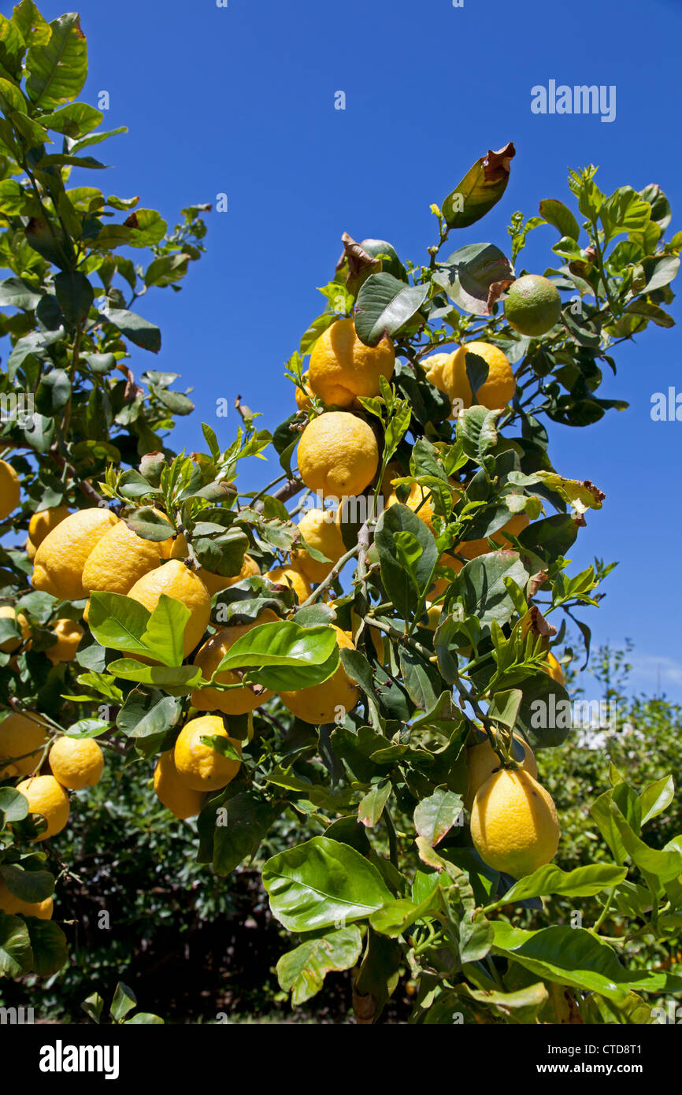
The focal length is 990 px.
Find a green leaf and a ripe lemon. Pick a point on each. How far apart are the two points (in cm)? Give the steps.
Green leaf: pixel (564, 883), depth: about 67.2 cm
Ripe lemon: pixel (515, 823), depth: about 76.7 cm
Offset in the image plane: about 2.2 cm
Depth offset = 76.7 - 67.2 = 9.5 cm
Total distance = sqrt(offset in the image plane^2 + depth offset^2) = sqrt(2.2^2 + 9.5^2) = 9.8 cm
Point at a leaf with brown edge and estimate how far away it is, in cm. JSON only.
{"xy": [479, 188], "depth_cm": 97.9}
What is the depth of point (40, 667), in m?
1.368
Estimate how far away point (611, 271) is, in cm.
118.3
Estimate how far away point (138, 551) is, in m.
0.933
